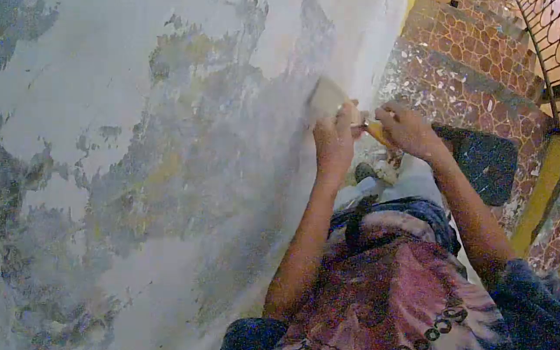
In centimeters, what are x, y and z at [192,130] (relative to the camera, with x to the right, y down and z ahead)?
(-6.6, -3.3, 19.2)

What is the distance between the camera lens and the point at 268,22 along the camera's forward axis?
20.8 cm

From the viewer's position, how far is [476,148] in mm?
1095

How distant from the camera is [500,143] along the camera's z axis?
104.8 cm

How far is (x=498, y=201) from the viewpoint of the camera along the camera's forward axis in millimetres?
1082

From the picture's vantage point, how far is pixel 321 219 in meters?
0.383

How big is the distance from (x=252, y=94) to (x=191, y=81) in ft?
0.298

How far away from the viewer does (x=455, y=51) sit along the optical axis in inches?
46.78

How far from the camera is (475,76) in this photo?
43.79 inches

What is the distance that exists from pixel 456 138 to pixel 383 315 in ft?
4.075

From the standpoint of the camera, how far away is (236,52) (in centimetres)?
19.5

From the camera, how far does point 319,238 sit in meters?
0.385

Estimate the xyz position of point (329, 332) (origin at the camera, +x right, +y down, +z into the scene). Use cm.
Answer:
(4.6, 16.2, 23.7)

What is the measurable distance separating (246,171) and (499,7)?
2861 millimetres

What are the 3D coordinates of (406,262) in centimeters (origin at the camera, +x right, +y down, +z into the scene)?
(16.0, 11.5, 30.3)
